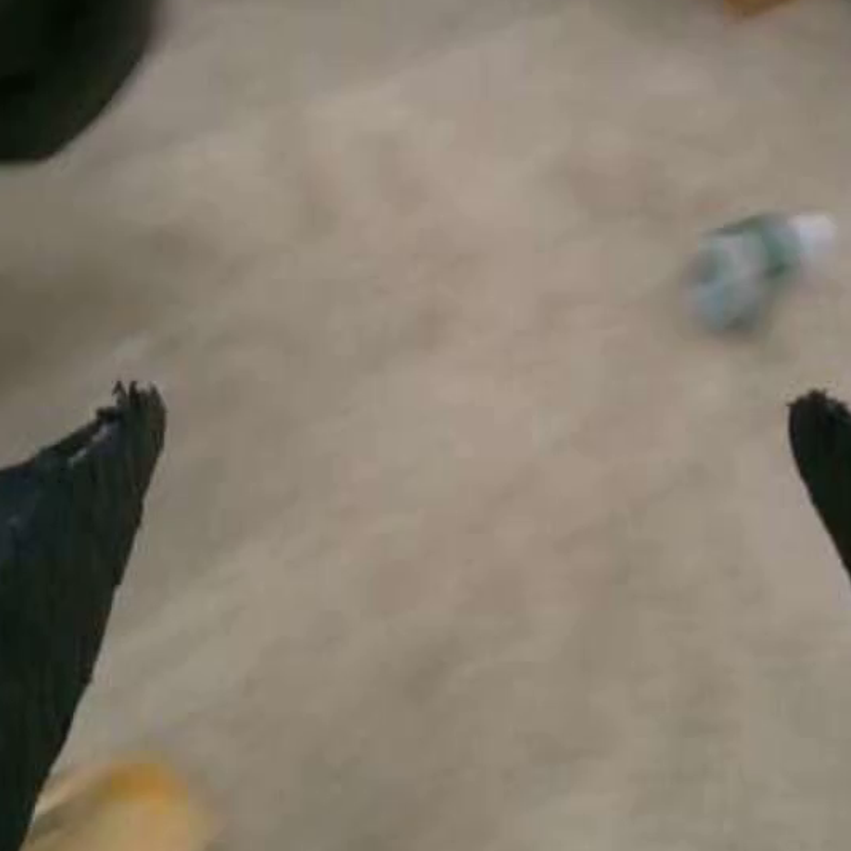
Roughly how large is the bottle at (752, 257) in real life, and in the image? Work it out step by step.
Actual size ≈ 11.7 cm
Opposite edges: (697, 314), (792, 216)
Apparent size = √((792 - 697)² + (314 - 216)²) = 136 px
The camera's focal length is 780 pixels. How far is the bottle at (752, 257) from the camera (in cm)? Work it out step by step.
Distance from the camera = focal length × actual size / apparent size = 780 × 11.7 / 136 = 67.1 cm
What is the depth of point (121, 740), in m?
0.38
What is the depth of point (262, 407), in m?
0.52
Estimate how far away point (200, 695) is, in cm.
40.3
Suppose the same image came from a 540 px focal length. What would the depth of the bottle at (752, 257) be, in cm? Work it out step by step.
Distance from the camera = focal length × actual size / apparent size = 540 × 11.7 / 136 = 46.5 cm
